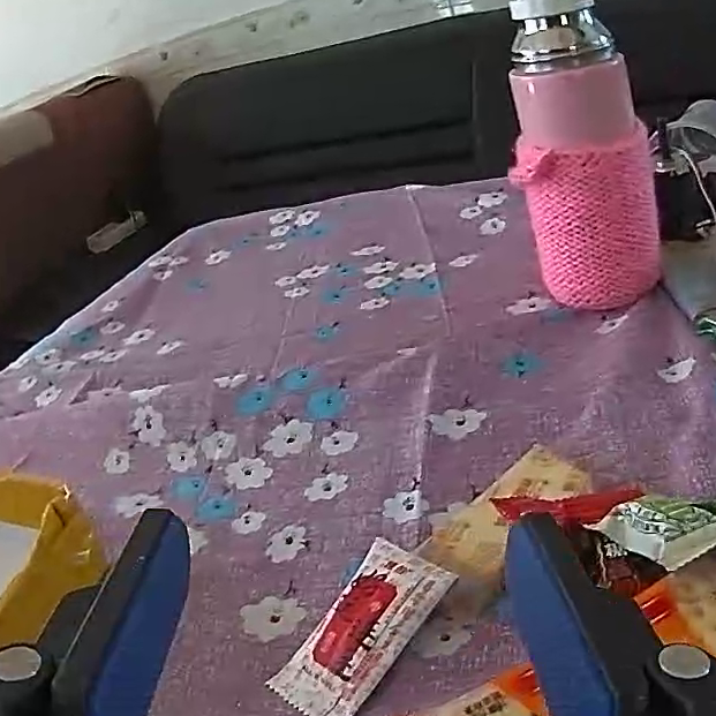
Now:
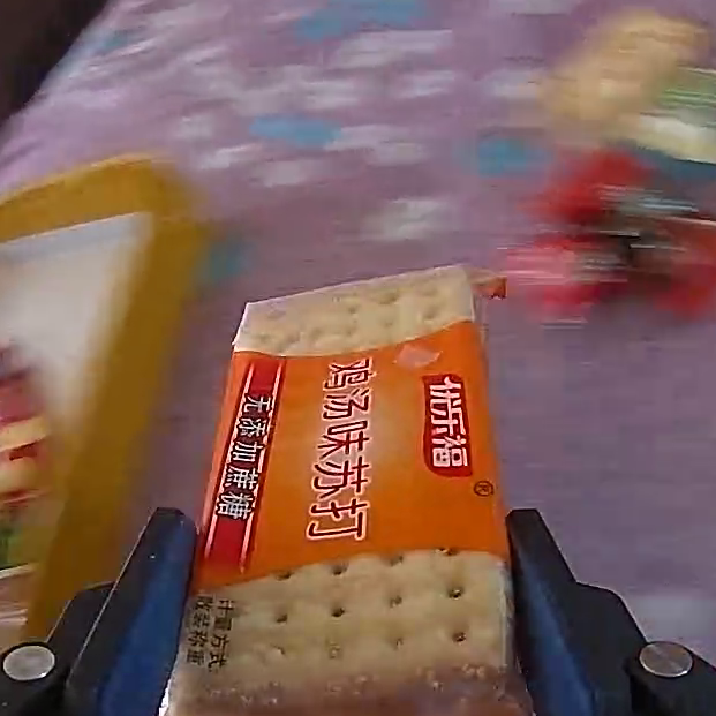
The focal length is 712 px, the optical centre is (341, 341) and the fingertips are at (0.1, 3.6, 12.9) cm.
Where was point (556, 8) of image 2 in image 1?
[465, 434]
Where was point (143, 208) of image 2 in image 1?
[46, 532]
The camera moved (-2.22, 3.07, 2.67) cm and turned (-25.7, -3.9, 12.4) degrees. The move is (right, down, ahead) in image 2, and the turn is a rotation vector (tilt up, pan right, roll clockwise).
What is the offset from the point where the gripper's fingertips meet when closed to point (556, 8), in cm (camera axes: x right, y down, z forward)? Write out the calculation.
In image 1: (465, 434)
Lens distortion: too large to triangulate
Depth ≈ 28.3 cm
Right of the camera ≈ 9.6 cm
Down from the camera ≈ -14.9 cm
Offset = (right, down, depth) - fingertips = (9.6, -14.9, 28.3) - (0.1, 3.6, 12.9) = (9.5, -18.5, 15.4) cm
Would the fingertips close on that exact spot? no
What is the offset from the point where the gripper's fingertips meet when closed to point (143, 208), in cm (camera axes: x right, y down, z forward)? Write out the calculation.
In image 1: (46, 532)
Lens distortion: too large to triangulate
Depth ≈ 32.3 cm
Right of the camera ≈ -9.4 cm
Down from the camera ≈ -6.3 cm
Offset = (right, down, depth) - fingertips = (-9.4, -6.3, 32.3) - (0.1, 3.6, 12.9) = (-9.5, -9.9, 19.4) cm
Would the fingertips close on that exact spot? no
